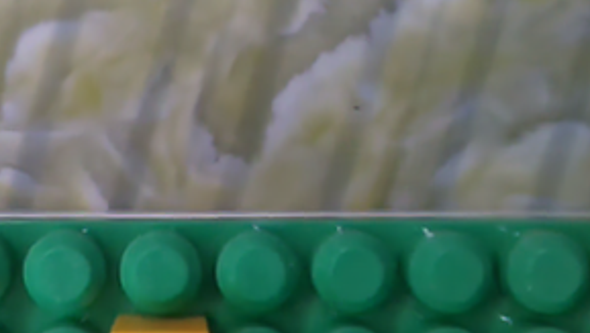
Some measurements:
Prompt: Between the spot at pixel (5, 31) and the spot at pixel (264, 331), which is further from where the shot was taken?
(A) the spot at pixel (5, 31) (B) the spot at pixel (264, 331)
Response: A

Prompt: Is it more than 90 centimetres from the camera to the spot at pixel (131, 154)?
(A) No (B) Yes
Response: A

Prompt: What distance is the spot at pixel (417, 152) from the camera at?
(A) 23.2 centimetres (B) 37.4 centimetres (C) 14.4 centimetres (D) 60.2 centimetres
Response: B

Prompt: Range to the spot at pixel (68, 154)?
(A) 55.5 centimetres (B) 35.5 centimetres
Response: B

